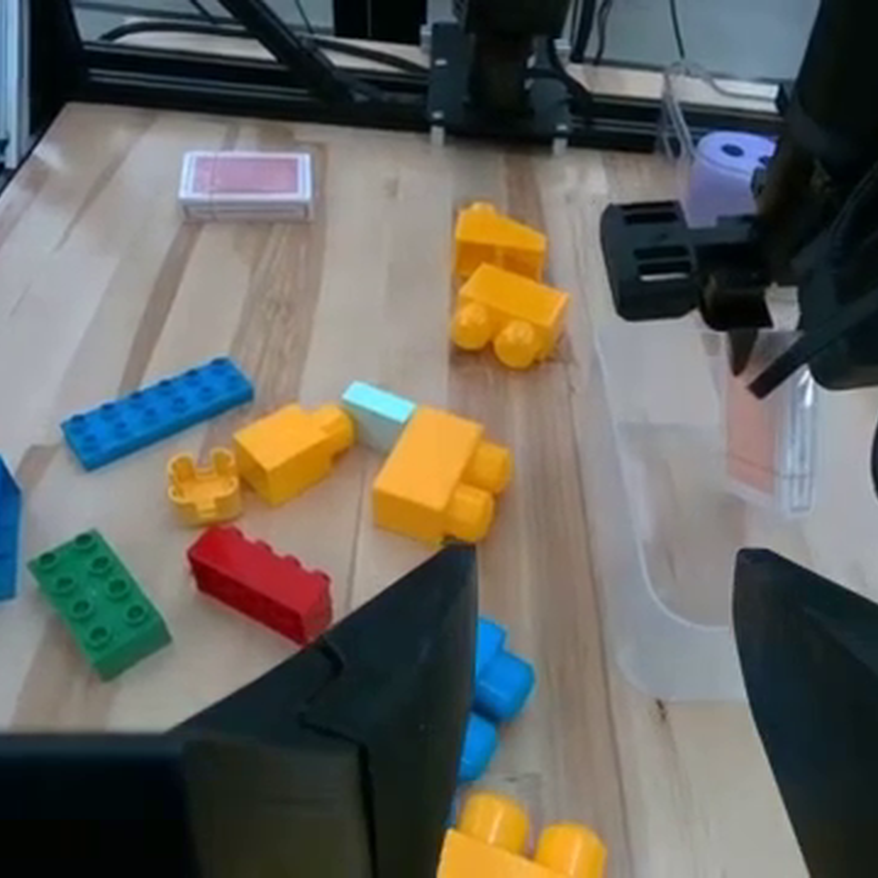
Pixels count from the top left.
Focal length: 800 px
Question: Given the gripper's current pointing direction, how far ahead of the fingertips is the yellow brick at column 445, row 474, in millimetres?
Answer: Approximately 278 mm.

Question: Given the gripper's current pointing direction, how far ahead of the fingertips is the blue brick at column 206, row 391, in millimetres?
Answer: Approximately 334 mm.

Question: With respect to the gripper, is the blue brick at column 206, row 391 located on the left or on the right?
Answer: I'd say left.

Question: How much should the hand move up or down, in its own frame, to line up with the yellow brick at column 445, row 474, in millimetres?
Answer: It's 101 mm down in the gripper's frame.

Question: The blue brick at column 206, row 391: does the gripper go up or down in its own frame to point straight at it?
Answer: It's down in the gripper's frame.

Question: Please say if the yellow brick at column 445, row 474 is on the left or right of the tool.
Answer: Left, judging by the image.

